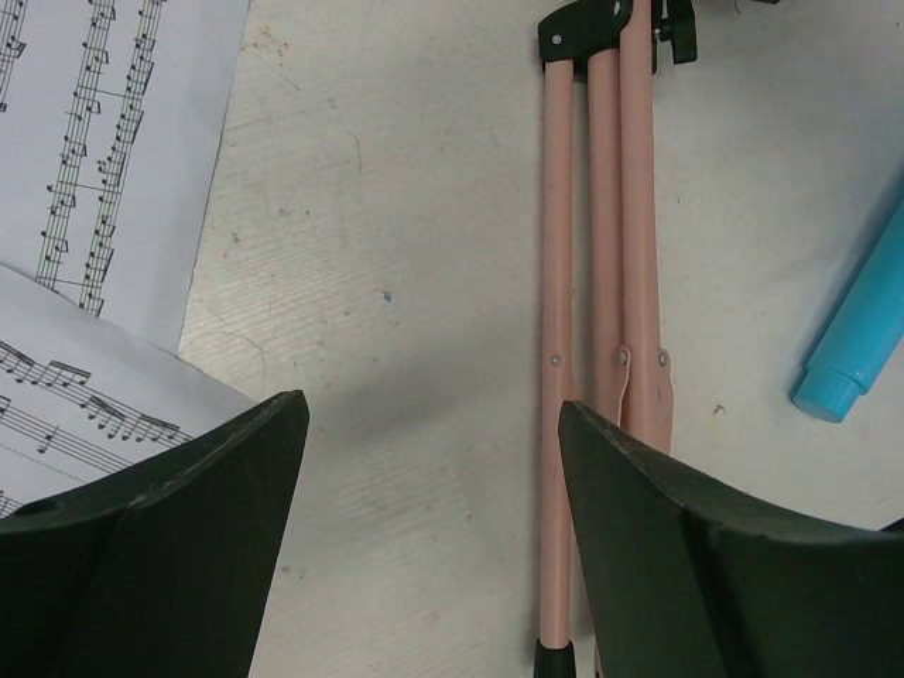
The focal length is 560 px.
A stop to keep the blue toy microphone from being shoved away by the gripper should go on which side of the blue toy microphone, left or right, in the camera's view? right
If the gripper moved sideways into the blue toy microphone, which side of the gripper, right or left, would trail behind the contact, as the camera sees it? left
